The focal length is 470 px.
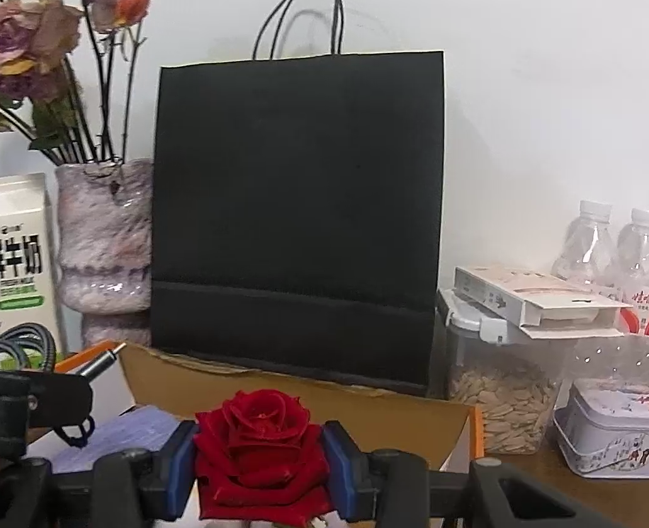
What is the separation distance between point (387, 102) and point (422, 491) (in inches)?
11.99

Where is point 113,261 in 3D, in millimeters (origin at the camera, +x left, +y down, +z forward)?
(190, -5, 396)

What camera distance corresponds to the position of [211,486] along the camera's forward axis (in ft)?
0.371

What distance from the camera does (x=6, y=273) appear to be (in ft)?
1.235

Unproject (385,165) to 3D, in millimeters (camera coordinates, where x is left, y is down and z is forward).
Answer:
(-46, -73, 343)

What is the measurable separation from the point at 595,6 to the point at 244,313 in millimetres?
481

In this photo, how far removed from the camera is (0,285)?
375 mm

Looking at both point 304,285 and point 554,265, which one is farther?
point 554,265

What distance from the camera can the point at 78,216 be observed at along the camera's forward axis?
388 millimetres

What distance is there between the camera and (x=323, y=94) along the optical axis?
1.148 feet

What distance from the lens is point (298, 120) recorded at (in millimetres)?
358

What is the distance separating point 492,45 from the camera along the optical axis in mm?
414

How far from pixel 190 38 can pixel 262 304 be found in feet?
1.035

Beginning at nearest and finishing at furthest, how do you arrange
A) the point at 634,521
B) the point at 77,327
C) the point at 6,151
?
the point at 634,521 < the point at 77,327 < the point at 6,151

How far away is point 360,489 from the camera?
0.299 ft

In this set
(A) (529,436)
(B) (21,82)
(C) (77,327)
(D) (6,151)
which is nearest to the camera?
(B) (21,82)

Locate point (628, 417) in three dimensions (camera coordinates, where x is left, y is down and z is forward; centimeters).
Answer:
(-25.7, 11.4, 31.3)

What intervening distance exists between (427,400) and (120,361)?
27.5cm

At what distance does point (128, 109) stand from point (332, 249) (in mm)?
313

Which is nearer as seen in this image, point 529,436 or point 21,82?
point 21,82

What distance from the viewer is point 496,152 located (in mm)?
434

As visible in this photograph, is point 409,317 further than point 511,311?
Yes

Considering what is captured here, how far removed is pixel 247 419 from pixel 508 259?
1.274 feet
